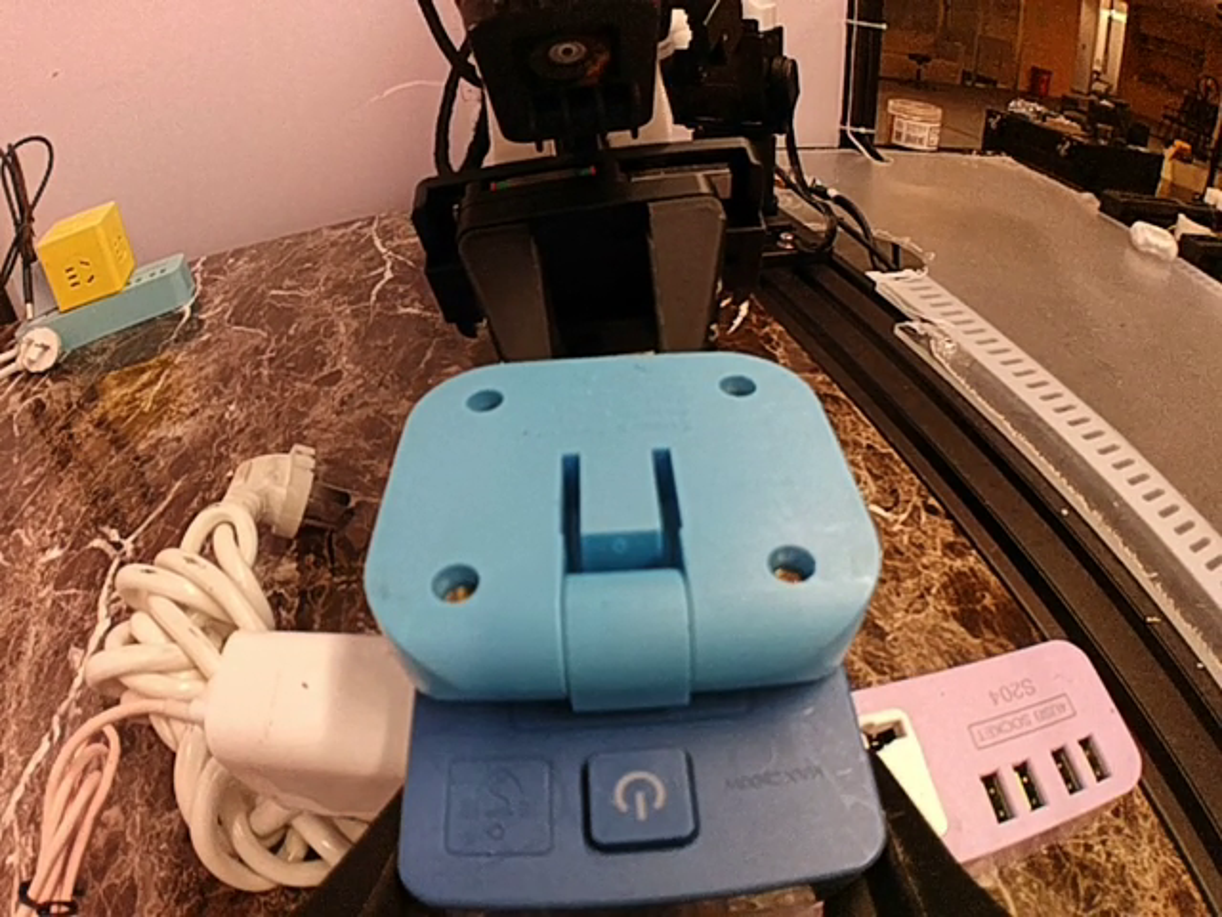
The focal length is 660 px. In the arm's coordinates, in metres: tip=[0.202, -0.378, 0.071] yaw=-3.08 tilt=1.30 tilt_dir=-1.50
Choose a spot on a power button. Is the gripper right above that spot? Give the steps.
Power button: pixel (640, 791)
Where the gripper would land: (610, 808)
Offset right in the image ≈ 0.003 m
Offset up in the image ≈ -0.008 m, after correcting for the viewing angle (in raw pixels, the point is above the landing spot)
Image right, in the arm's axes = (cos(yaw), sin(yaw)) = (cos(-3.08), sin(-3.08)) = (-0.998, -0.062)
Image up, in the arm's axes = (-sin(yaw), cos(yaw)) = (0.062, -0.998)
Move = offset right · image right + offset up · image up = 0.003 · (-0.998, -0.062) + (-0.008) · (0.062, -0.998) = (-0.003, 0.008) m
New position = tip + move = (0.202, -0.378) + (-0.003, 0.008) = (0.199, -0.370) m
Distance to move = √((-0.003)² + 0.008²) = 0.009 m
Lined up (within 0.02 m)? 0.009 < 0.02, so yes
